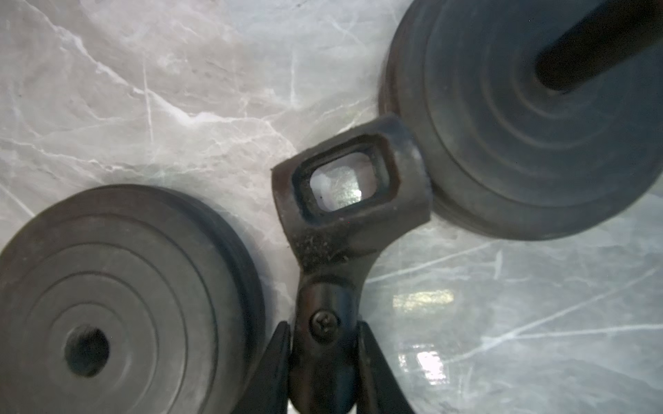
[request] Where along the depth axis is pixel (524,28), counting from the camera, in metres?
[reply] Approximately 0.084 m
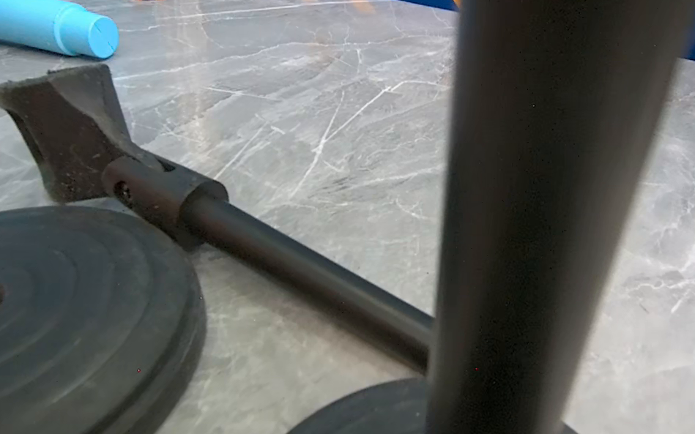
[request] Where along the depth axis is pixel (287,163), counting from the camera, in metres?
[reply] Approximately 0.262 m
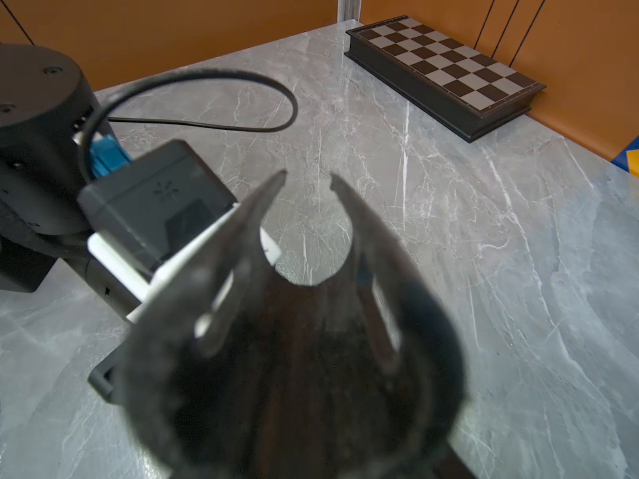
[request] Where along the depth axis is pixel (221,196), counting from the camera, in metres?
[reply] Approximately 0.080 m
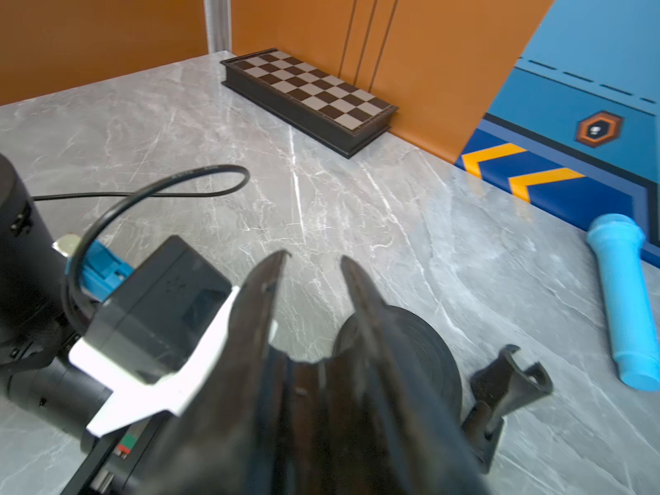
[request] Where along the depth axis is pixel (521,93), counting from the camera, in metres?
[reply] Approximately 0.449 m
